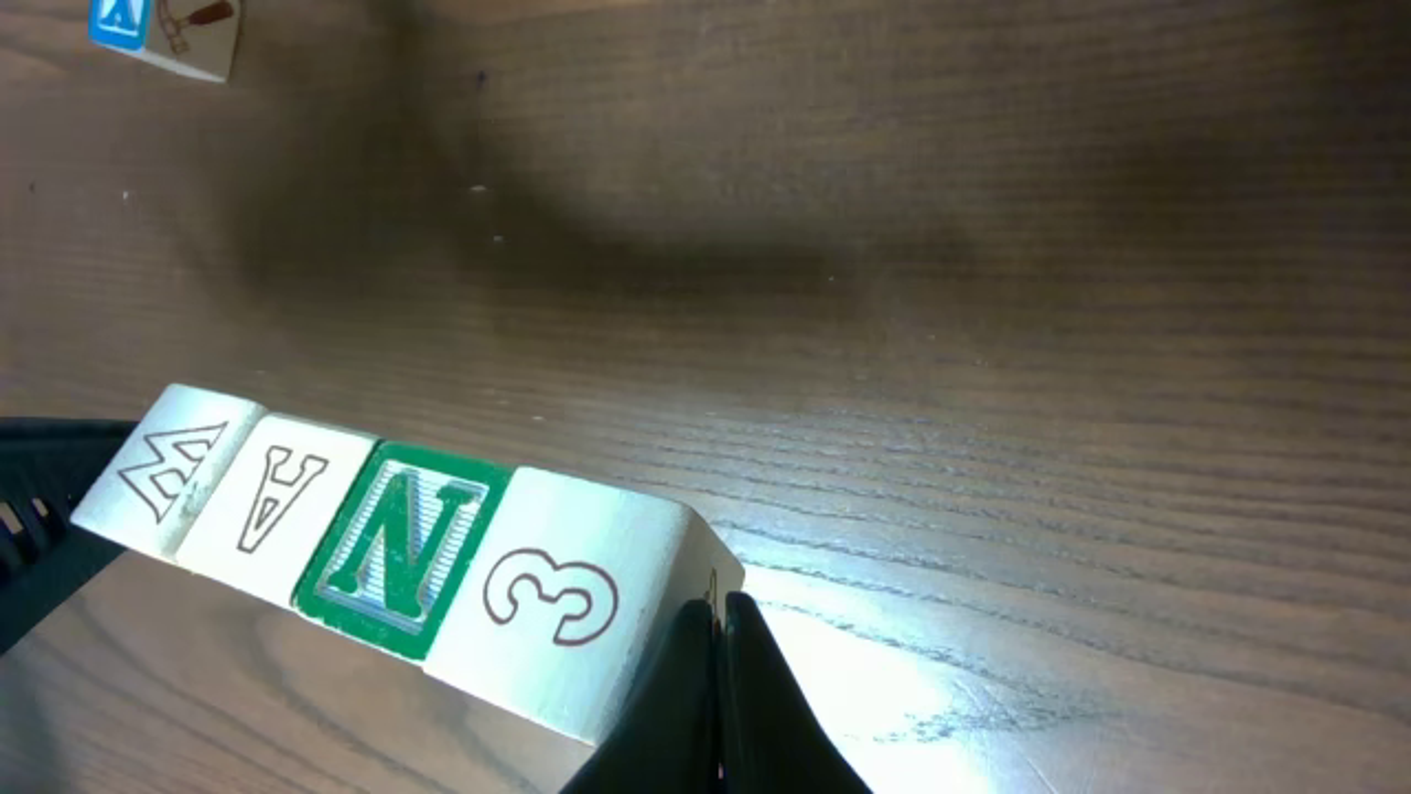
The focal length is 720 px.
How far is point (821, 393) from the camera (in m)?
0.19
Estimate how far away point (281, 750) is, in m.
0.27
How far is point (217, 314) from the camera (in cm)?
27.0
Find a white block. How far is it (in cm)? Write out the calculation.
Pixel: (600, 554)
Edges: (536, 720), (643, 495)
Size in pixels = sqrt((643 - 536)**2 + (720 - 495)**2) = 249 px
Real size ~ 3.1 cm
Depth = focal length * real size / size in pixels = 720 * 3.1 / 249 = 9.0 cm
